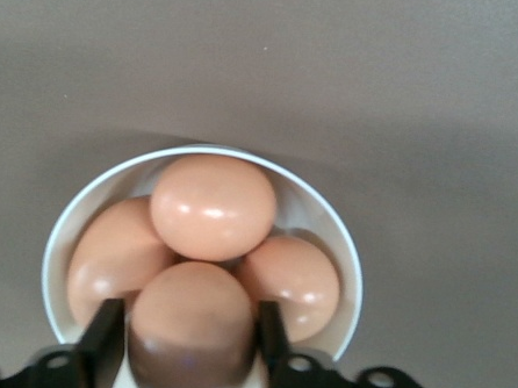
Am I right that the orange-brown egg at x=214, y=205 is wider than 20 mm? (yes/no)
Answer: yes
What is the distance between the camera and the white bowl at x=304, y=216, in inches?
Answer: approximately 7.2 in
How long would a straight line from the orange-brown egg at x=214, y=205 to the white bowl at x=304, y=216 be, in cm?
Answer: approximately 4.6 cm
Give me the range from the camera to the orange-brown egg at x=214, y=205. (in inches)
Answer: approximately 6.1 in
